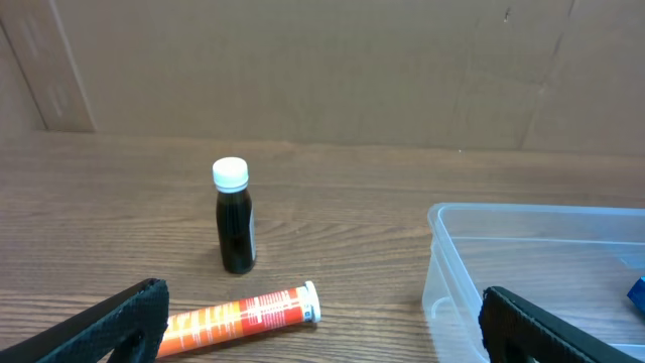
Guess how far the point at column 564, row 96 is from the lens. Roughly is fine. Roughly 57 centimeters from the viewpoint.
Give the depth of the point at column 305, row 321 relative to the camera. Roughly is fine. 28 centimeters.
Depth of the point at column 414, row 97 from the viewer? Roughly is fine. 58 centimeters or so.
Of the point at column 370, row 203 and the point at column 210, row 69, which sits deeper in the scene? The point at column 210, row 69, I'd say.
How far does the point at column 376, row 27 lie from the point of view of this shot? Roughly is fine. Depth: 52 centimeters.
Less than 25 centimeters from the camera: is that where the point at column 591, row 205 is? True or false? false
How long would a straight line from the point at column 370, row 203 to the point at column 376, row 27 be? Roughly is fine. 29 centimeters or so.
